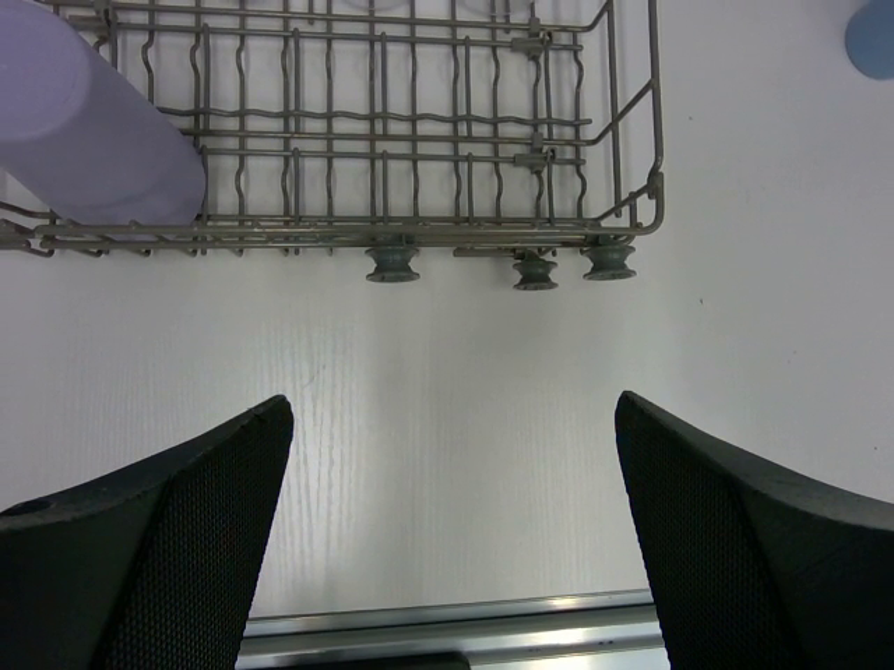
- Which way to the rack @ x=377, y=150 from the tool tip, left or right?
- Easy: left.
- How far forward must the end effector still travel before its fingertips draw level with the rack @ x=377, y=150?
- Roughly 25.7 centimeters.
